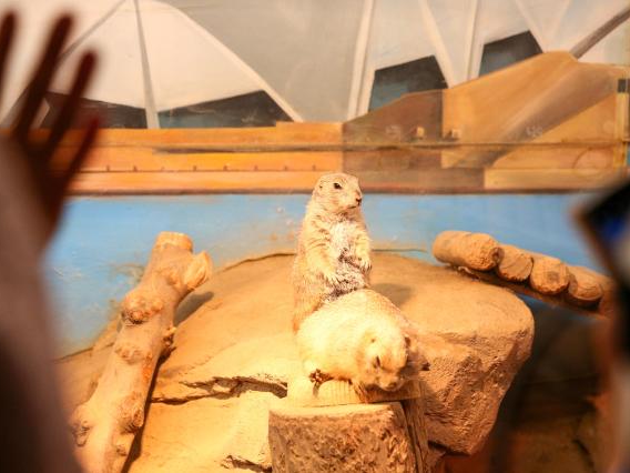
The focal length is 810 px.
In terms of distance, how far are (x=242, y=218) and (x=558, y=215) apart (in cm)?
257

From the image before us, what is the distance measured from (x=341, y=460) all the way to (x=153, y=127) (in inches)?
145

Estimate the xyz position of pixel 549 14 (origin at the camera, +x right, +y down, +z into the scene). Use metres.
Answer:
(1.85, -1.74, 6.43)

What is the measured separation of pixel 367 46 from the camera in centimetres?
647

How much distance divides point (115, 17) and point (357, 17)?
1866 millimetres

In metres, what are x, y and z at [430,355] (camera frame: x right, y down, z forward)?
(0.63, 0.65, 4.41)

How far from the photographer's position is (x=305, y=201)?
6390mm

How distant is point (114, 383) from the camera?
4855 millimetres

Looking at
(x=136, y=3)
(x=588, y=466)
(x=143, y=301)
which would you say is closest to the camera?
(x=588, y=466)

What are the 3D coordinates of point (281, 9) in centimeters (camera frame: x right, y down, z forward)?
(-27, -179, 642)

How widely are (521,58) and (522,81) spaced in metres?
0.18

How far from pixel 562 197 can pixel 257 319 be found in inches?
89.8

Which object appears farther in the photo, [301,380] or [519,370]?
[519,370]

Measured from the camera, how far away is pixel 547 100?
652cm

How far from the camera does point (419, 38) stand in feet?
21.2

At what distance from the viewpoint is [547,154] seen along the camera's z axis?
21.2 feet

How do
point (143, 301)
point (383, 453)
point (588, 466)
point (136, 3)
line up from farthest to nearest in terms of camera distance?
point (136, 3) > point (143, 301) > point (588, 466) > point (383, 453)

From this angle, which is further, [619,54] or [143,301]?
[619,54]

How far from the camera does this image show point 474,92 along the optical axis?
6.48 meters

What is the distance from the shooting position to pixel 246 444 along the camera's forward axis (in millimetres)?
4569

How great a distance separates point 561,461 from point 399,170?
2.62 metres

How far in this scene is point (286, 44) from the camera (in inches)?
255
